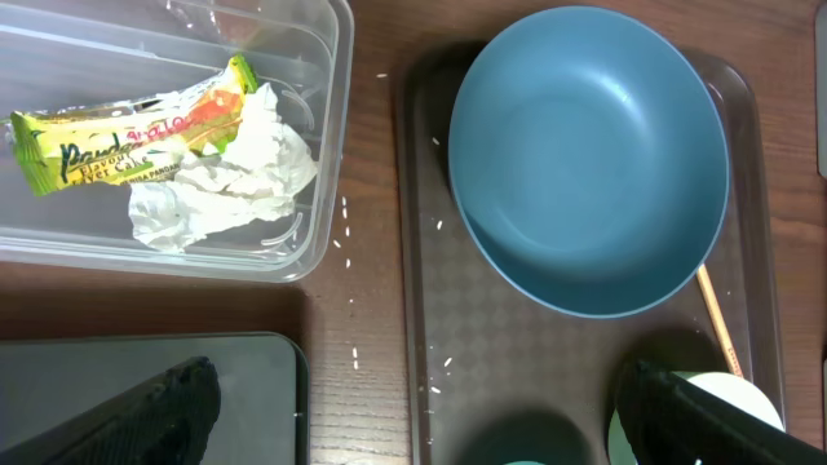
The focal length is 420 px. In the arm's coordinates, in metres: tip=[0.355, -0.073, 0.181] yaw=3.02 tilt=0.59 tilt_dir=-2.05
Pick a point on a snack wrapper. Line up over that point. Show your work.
Snack wrapper: at (79, 149)
Going straight down, the gripper lands at: (349, 309)
Error right in the image ~ -0.147 m
Error up in the image ~ 0.088 m
Image right, in the arm's axes = (cos(yaw), sin(yaw)) = (cos(3.02), sin(3.02)) = (-0.993, 0.121)
Image up, in the arm's axes = (-sin(yaw), cos(yaw)) = (-0.121, -0.993)
Move = error right * image right + error up * image up = -0.147 * (-0.993, 0.121) + 0.088 * (-0.121, -0.993) = (0.135, -0.105) m
Goal = tip + move = (0.355, -0.073) + (0.135, -0.105) = (0.490, -0.178) m
Length of the move = sqrt(0.135**2 + (-0.105)**2) = 0.171 m
Lined up to begin with (within 0.02 m)? 0.171 >= 0.02, so no
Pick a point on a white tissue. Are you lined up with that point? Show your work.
White tissue: at (234, 187)
Going straight down, the gripper lands at: (349, 309)
Error right in the image ~ -0.068 m
Error up in the image ~ 0.070 m
Image right, in the arm's axes = (cos(yaw), sin(yaw)) = (cos(3.02), sin(3.02)) = (-0.993, 0.121)
Image up, in the arm's axes = (-sin(yaw), cos(yaw)) = (-0.121, -0.993)
Move = error right * image right + error up * image up = -0.068 * (-0.993, 0.121) + 0.070 * (-0.121, -0.993) = (0.059, -0.078) m
Goal = tip + move = (0.355, -0.073) + (0.059, -0.078) = (0.414, -0.151) m
Length of the move = sqrt(0.059**2 + (-0.078)**2) = 0.098 m
Lined up (within 0.02 m)? 0.098 >= 0.02, so no
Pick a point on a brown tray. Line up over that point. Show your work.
Brown tray: at (512, 406)
Going straight down, the gripper lands at: (349, 309)
Error right in the image ~ 0.115 m
Error up in the image ~ -0.069 m
Image right, in the arm's axes = (cos(yaw), sin(yaw)) = (cos(3.02), sin(3.02)) = (-0.993, 0.121)
Image up, in the arm's axes = (-sin(yaw), cos(yaw)) = (-0.121, -0.993)
Move = error right * image right + error up * image up = 0.115 * (-0.993, 0.121) + (-0.069) * (-0.121, -0.993) = (-0.106, 0.082) m
Goal = tip + move = (0.355, -0.073) + (-0.106, 0.082) = (0.249, 0.009) m
Length of the move = sqrt((-0.106)**2 + 0.082**2) = 0.134 m
Lined up to begin with (within 0.02 m)? 0.134 >= 0.02, so no
